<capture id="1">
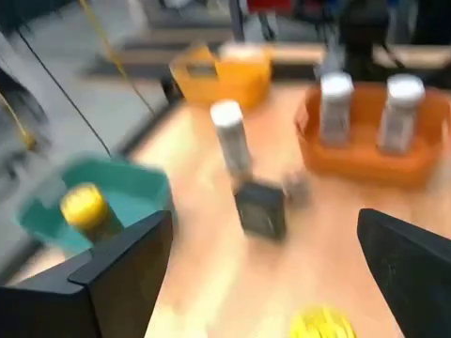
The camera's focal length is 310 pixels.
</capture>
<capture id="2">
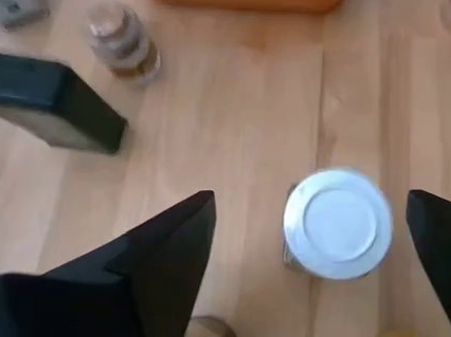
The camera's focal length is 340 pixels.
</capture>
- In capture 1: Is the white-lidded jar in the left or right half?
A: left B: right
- B
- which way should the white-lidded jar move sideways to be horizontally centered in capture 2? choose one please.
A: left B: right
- A
